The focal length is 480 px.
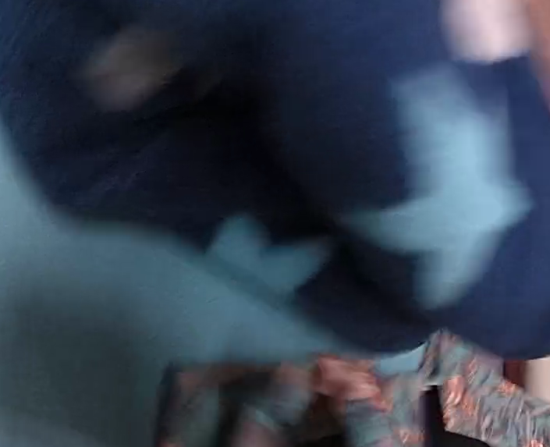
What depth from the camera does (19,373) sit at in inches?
3.96

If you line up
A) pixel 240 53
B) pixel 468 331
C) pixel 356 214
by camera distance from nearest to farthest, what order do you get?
pixel 240 53 < pixel 356 214 < pixel 468 331

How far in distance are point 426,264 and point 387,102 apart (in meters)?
0.044

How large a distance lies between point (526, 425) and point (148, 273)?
32.8 centimetres

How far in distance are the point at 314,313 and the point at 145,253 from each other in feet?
0.210

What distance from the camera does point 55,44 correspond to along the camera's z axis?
3.29 inches

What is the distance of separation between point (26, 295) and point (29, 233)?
0.016 m

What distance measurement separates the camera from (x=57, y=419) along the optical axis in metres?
0.104

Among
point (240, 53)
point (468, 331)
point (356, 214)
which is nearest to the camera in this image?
point (240, 53)

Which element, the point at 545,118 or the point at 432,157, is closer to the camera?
the point at 432,157

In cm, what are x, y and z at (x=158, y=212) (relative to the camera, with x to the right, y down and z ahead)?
(-3.2, -0.3, 13.0)

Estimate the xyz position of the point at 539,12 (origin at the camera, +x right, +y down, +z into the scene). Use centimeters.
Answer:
(49.0, -44.0, 77.9)

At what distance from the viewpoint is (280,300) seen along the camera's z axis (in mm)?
165

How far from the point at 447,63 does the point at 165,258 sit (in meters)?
0.097

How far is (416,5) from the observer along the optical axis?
7.7 cm

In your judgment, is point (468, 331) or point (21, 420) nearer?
point (21, 420)

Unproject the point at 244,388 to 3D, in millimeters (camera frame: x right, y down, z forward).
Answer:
(-10, 46, 130)

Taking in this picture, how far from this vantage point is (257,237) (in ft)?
0.461

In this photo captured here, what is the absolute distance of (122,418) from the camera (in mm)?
117

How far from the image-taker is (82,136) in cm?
10.5

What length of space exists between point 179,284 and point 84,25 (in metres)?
0.085

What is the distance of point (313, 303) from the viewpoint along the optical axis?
0.163 metres

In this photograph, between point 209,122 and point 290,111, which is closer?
point 290,111
